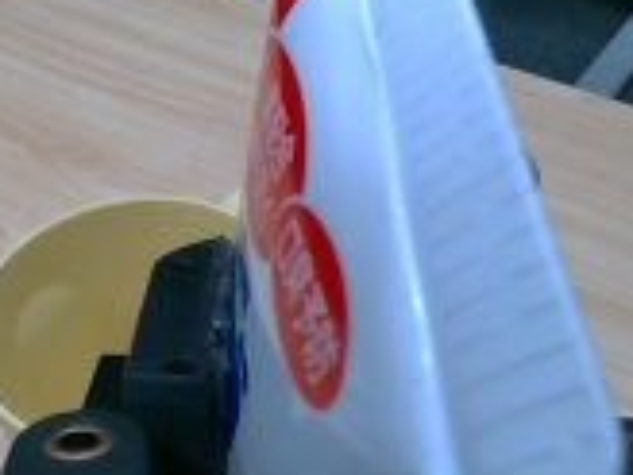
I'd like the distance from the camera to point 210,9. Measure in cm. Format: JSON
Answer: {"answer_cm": 50.4}
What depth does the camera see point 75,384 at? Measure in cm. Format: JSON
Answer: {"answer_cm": 25.7}
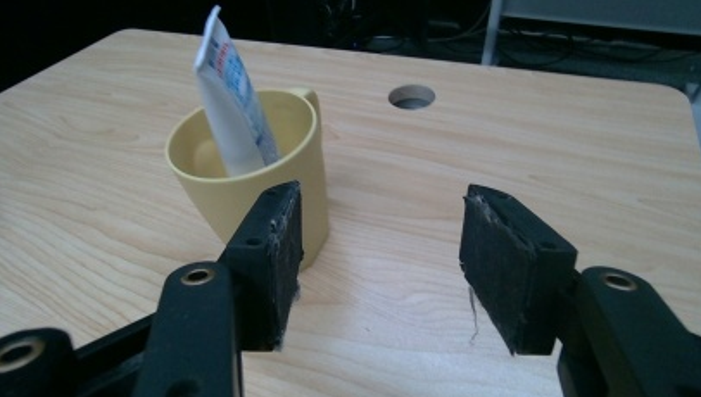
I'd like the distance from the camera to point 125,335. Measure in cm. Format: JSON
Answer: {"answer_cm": 6.4}
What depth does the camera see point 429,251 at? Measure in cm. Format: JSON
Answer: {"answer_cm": 26.2}
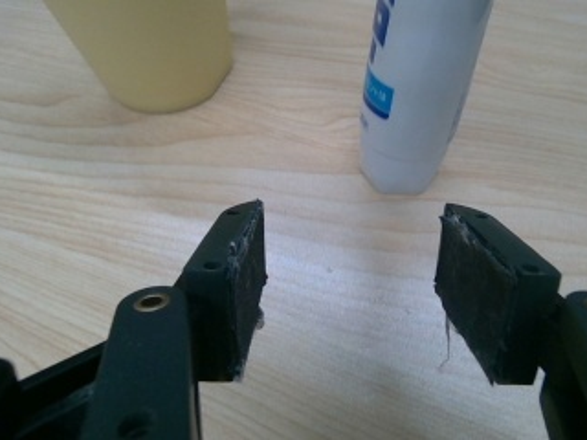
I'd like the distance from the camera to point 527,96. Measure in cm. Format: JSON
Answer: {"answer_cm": 20.3}
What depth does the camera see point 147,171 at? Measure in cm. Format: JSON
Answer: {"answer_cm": 19.5}
